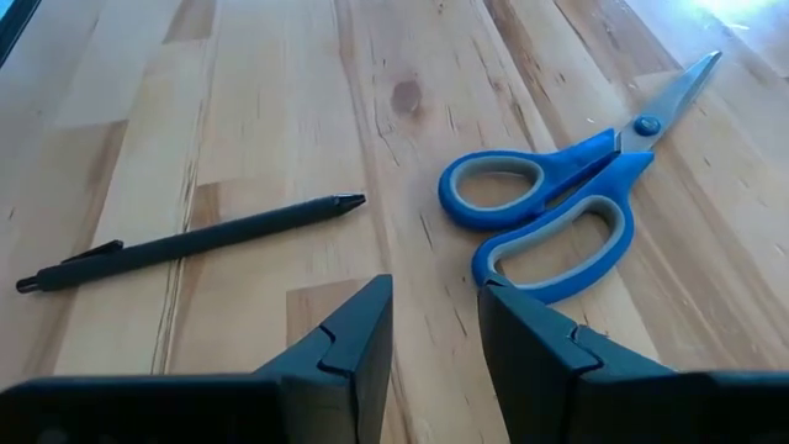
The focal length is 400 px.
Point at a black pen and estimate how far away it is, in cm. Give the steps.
Pixel: (197, 241)
Opposite edges: (16, 283), (362, 193)
Size in pixels = √((362 - 16)² + (283 - 193)²) = 358 px
Physical size ≈ 14.4 cm
Distance = focal length × physical size / size in pixels = 400 × 14.4 / 358 = 16.1 cm
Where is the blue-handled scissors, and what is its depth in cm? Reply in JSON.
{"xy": [556, 222], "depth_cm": 16.1}
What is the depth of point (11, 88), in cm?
23.9
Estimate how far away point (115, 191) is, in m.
0.191
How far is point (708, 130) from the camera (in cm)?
19.5
